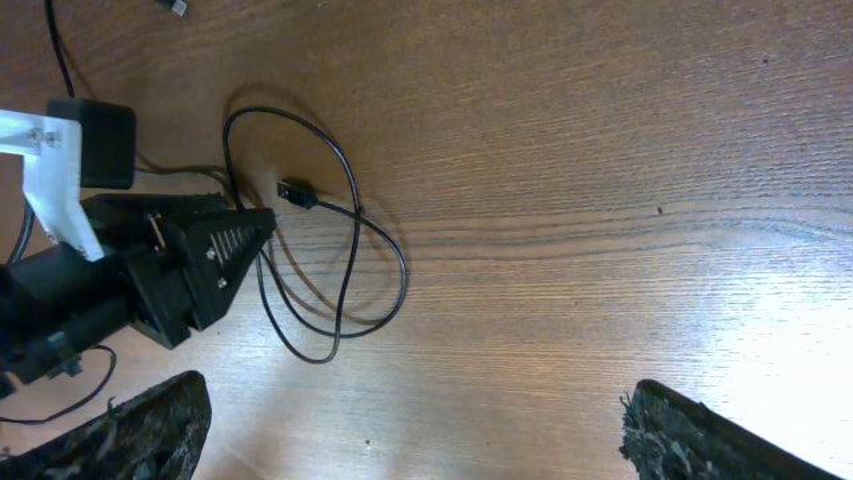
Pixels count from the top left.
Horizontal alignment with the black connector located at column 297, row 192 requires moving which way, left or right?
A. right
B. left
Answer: B
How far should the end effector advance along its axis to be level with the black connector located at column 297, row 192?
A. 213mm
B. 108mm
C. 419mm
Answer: A
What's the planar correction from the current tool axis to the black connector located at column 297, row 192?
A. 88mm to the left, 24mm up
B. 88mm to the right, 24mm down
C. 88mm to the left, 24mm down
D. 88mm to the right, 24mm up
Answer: C
